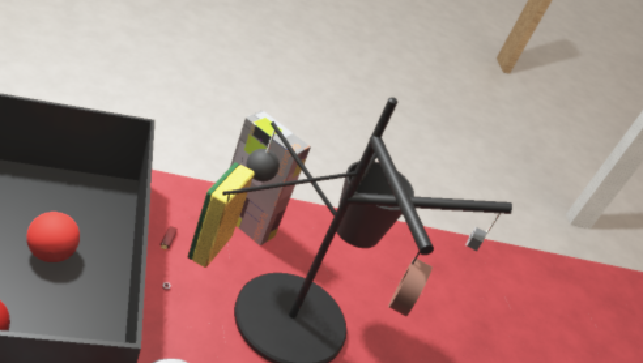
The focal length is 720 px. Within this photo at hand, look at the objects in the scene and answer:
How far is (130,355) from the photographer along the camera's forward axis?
2.440ft

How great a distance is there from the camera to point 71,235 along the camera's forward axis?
0.901 metres

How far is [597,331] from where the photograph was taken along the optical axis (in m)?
1.189

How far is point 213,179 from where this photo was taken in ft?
7.024

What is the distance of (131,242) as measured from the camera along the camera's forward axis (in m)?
0.999

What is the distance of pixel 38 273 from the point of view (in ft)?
2.975

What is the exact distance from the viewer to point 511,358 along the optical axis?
3.537 ft

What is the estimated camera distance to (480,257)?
1233mm

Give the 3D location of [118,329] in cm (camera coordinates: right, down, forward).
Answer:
(-25.4, 18.6, 88.4)

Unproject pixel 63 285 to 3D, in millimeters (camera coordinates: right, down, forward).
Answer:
(-333, 134, 906)

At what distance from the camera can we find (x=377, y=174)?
942 mm

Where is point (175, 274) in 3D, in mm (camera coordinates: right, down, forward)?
(-202, 130, 985)
